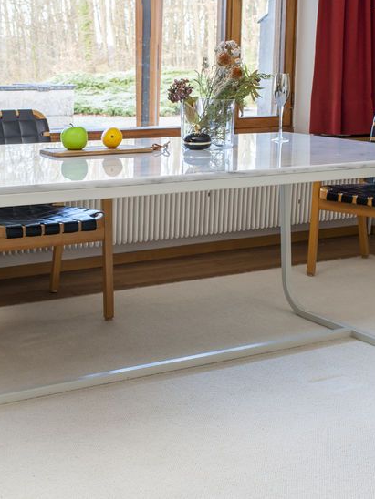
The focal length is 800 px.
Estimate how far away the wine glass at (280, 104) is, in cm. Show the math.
Edge pixels: (281, 72), (281, 143)
Actual span ≈ 25.2 cm
Span in pixels = 143 - 72 = 71 px
Distance = focal length · actual span / span in pixels = 800 · 25.2 / 71 = 283.9 cm
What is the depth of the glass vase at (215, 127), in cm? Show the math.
Edge pixels: (180, 123), (235, 123)
Actual span ≈ 18.8 cm
Span in pixels = 235 - 180 = 55 px
Distance = focal length · actual span / span in pixels = 800 · 18.8 / 55 = 273.5 cm
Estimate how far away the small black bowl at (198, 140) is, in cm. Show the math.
Edge pixels: (183, 141), (211, 141)
Actual span ≈ 9.5 cm
Span in pixels = 211 - 183 = 28 px
Distance = focal length · actual span / span in pixels = 800 · 9.5 / 28 = 271.4 cm
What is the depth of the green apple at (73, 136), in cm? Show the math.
Edge pixels: (59, 138), (87, 138)
Actual span ≈ 9.4 cm
Span in pixels = 87 - 59 = 28 px
Distance = focal length · actual span / span in pixels = 800 · 9.4 / 28 = 268.6 cm
